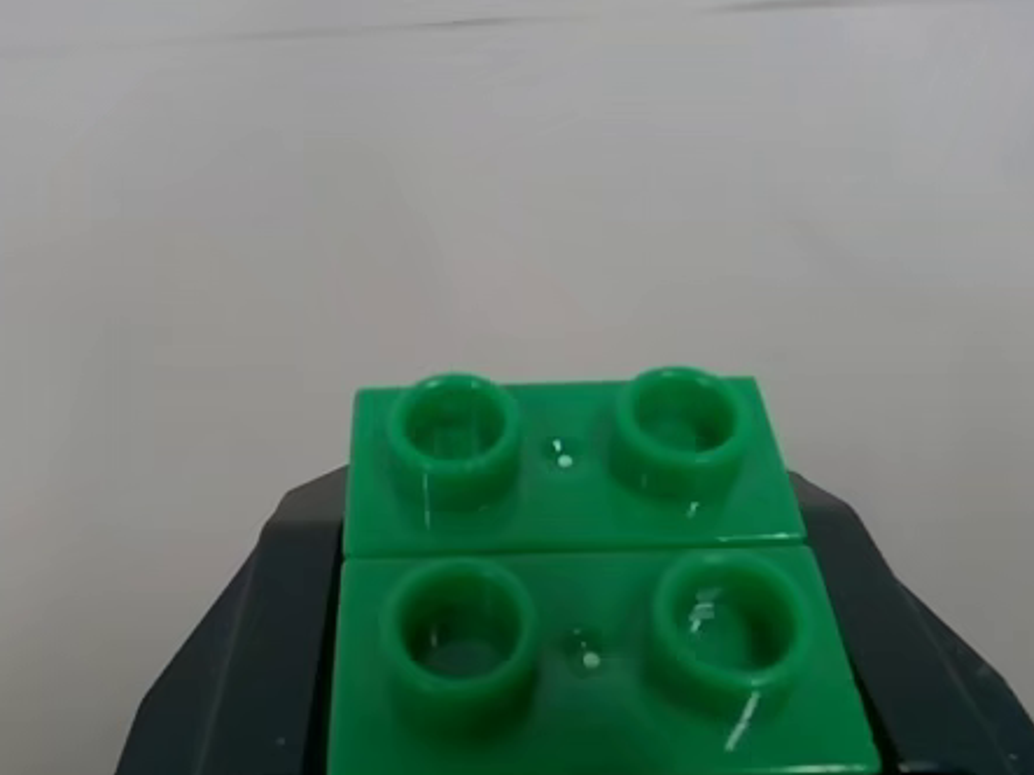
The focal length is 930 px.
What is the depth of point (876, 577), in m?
0.070
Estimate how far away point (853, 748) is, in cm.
5.8
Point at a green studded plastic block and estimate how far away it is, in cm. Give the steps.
Location: (657, 461)
Endpoints: (350, 468), (777, 455)
Size in the image = √((777 - 350)² + (468 - 455)²) = 427 px
True size ≈ 3.4 cm
Distance = focal length × true size / size in the image = 930 × 3.4 / 427 = 7.4 cm
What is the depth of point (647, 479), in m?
0.070
